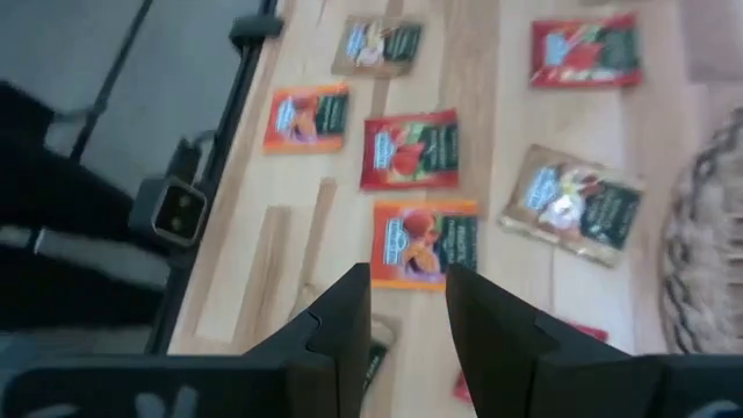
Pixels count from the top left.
Q1. From the wrist cam's point of view, where is the red strawberry sachet located at 411,141 relative to the gripper's aim, horizontally and vertically?
A1. 2.0 cm to the right and 0.2 cm up

Q2. How far is the red strawberry sachet located at 411,141 beyond where the jaws currently end, along the gripper axis?
A2. 20.6 cm

